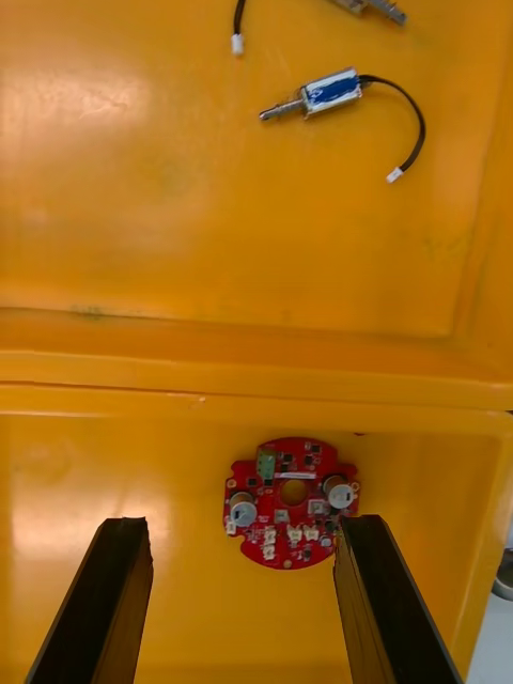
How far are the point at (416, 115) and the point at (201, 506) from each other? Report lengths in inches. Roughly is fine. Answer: 11 inches.
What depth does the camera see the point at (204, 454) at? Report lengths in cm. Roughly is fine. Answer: 27 centimetres.
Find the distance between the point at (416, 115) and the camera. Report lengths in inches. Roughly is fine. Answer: 9 inches.
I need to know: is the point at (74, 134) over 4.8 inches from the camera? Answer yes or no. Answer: Yes.
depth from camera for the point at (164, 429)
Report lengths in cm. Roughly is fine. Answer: 27 centimetres.
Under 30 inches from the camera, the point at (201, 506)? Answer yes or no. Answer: Yes.
